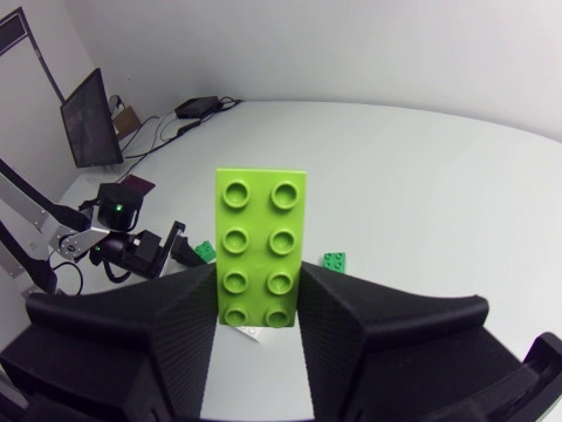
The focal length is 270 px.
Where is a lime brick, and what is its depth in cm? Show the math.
Position in the image: (261, 249)
Opposite edges: (216, 247), (301, 247)
Span in pixels = 301 - 216 = 85 px
True span ≈ 3.2 cm
Distance = focal length × true span / span in pixels = 270 × 3.2 / 85 = 10.2 cm
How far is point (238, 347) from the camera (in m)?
0.32
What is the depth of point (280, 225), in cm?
9.6
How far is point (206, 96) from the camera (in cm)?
117.1
